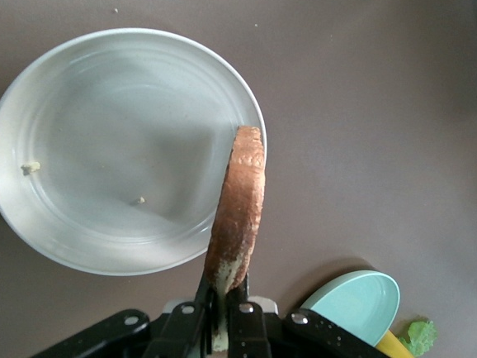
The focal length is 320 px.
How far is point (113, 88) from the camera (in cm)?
22.2
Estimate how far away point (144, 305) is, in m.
0.321
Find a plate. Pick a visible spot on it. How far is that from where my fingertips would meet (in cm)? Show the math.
Where the fingertips would meet: pixel (224, 284), depth ≈ 16.4 cm
Plate: pixel (127, 116), depth ≈ 22.9 cm
Forward = object depth - fingertip depth = 22.9 - 16.4 = 6.5 cm
Right of the fingertips ≈ -7.4 cm
Down from the fingertips ≈ -9.6 cm
Total distance = √(forward² + right² + down²) = √(6.5² + (-7.4)² + (-9.6)²) = 13.8 cm
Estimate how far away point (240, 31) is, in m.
0.252
